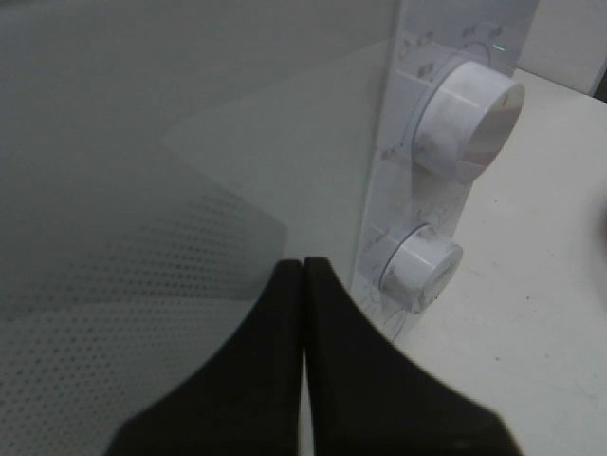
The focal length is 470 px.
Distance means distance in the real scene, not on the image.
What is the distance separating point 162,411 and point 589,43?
0.524 metres

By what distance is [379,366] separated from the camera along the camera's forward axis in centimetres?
7.2

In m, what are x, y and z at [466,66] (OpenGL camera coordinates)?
(0.049, 0.042, -0.140)

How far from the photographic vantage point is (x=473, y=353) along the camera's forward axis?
10.85 inches

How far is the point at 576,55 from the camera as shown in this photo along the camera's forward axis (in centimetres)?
46.4

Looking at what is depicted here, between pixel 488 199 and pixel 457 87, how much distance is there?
257 mm

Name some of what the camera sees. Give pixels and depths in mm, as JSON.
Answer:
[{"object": "dials", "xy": [469, 118], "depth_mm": 131}]

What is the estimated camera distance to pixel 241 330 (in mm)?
85

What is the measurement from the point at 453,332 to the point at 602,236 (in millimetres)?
155

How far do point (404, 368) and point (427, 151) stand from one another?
86 millimetres

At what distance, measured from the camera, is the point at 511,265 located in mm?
324

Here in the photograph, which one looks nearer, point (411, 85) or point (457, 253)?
point (411, 85)

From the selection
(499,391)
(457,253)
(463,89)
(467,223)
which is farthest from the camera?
(467,223)

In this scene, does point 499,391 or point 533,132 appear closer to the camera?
point 499,391

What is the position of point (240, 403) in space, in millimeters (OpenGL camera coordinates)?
(-8, -26, -62)

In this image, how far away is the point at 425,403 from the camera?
2.38 inches

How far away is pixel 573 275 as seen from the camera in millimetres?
320

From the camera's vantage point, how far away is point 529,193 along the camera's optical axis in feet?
1.235
